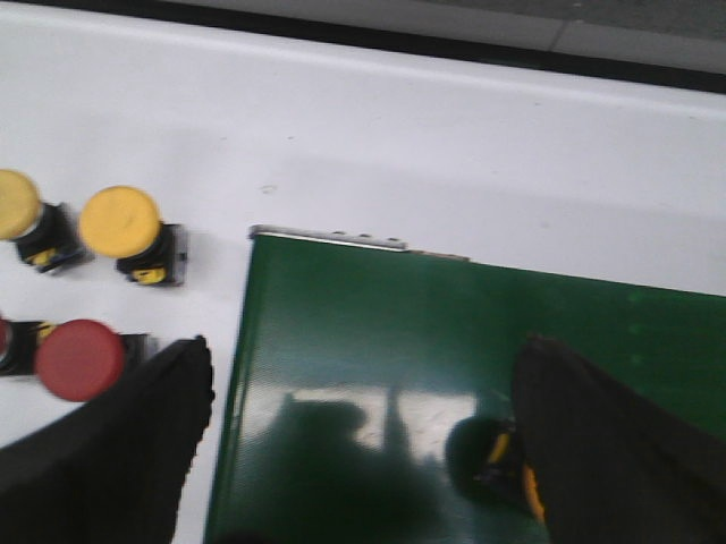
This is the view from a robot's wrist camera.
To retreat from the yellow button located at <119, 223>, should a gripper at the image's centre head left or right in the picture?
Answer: Right
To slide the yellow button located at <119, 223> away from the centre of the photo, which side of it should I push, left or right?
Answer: Right
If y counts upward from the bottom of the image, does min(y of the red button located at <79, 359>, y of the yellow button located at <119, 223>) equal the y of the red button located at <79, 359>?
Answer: Yes
